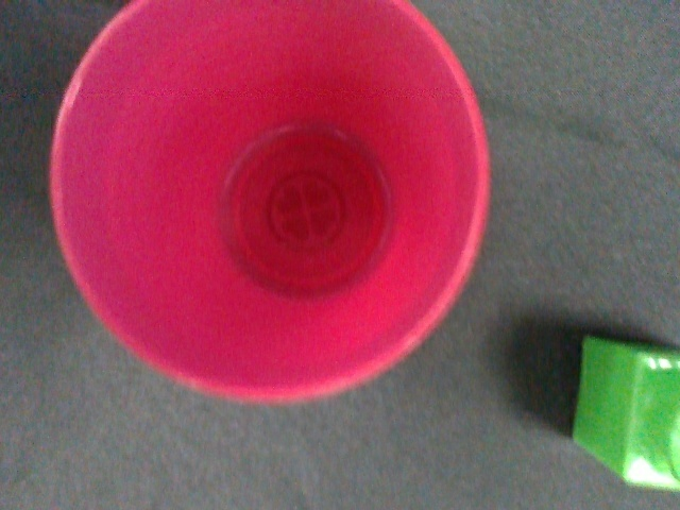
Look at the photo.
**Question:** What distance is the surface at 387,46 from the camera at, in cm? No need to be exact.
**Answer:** 13 centimeters.

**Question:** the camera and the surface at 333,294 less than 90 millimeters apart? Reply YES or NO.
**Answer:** NO.

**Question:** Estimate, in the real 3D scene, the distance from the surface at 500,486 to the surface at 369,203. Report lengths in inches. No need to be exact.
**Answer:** 4 inches.

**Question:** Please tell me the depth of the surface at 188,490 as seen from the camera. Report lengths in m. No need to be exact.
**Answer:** 0.20 meters.

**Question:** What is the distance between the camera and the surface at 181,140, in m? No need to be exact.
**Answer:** 0.16 meters.

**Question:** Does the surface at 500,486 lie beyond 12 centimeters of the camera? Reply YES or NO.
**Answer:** YES.

